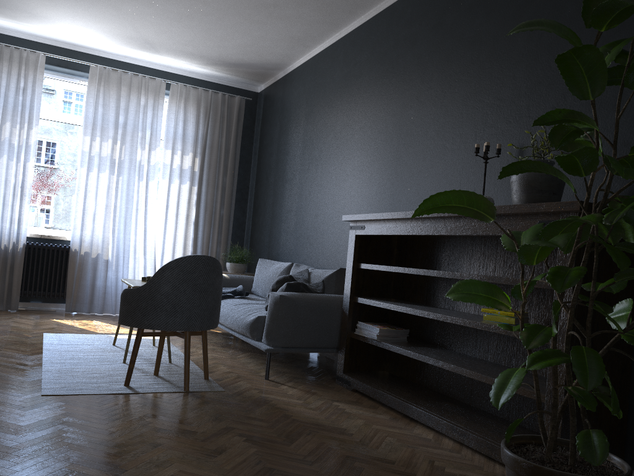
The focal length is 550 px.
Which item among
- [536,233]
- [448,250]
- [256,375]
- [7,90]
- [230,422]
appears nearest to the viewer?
[536,233]

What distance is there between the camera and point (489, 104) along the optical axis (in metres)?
3.31

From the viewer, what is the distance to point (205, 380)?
3522 mm

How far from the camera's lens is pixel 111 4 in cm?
504

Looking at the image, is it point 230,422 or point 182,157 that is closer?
point 230,422

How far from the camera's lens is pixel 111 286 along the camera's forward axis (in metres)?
6.22

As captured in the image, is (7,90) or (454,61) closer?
(454,61)

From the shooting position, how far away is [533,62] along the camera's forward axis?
3034mm

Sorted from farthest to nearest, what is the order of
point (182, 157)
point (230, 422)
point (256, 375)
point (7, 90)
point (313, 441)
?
point (182, 157)
point (7, 90)
point (256, 375)
point (230, 422)
point (313, 441)

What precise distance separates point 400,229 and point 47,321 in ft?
12.6

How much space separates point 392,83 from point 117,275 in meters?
3.84

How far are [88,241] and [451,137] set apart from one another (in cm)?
434

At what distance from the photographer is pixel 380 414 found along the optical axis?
3131 millimetres

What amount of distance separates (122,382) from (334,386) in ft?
4.45

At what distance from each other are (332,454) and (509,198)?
5.61 feet

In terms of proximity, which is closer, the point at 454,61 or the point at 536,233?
the point at 536,233

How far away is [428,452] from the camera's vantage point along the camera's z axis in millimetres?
2553

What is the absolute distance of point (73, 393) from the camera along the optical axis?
9.73 ft

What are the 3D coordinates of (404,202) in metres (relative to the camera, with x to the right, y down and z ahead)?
(0.64, -0.32, 4.01)

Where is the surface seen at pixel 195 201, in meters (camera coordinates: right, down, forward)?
(-1.48, -0.55, 6.69)

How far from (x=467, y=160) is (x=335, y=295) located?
1318 mm

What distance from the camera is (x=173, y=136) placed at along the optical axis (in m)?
6.55

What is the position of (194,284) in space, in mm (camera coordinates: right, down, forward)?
(-717, 219, 3219)
